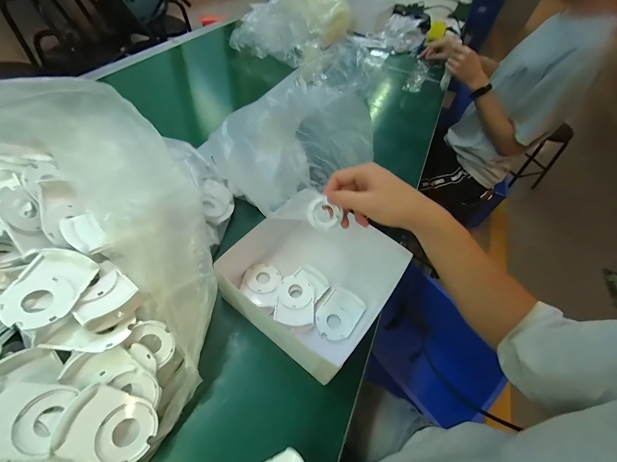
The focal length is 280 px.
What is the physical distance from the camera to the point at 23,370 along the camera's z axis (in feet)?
0.874

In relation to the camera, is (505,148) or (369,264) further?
(505,148)

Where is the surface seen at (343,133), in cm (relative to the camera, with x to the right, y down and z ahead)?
(5.8, -16.0, 46.4)

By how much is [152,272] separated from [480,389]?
67.8 cm

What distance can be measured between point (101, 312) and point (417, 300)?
0.604m

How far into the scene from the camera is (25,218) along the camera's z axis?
310 millimetres

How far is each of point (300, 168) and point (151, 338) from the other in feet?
1.140

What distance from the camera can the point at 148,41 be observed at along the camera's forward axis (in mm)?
1517

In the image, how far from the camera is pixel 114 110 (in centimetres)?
41.3

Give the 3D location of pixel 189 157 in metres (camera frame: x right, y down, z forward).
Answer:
(-0.208, -0.129, 0.495)

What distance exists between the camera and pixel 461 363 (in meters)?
0.627

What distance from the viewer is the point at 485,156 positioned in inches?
40.14

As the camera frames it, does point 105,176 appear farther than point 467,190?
No

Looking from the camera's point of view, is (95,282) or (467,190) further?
(467,190)

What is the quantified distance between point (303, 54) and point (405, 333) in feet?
3.103

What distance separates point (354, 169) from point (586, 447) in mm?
312

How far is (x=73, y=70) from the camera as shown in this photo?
143.0 centimetres

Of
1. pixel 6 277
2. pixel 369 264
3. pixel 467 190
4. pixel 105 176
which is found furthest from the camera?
pixel 467 190

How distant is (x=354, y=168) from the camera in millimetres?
337

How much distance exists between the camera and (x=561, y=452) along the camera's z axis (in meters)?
0.233

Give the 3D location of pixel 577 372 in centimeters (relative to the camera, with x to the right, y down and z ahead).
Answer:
(24.1, 12.7, 25.4)

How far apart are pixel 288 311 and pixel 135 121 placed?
35.9cm

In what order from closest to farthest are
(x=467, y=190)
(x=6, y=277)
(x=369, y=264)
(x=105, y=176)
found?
1. (x=6, y=277)
2. (x=105, y=176)
3. (x=369, y=264)
4. (x=467, y=190)
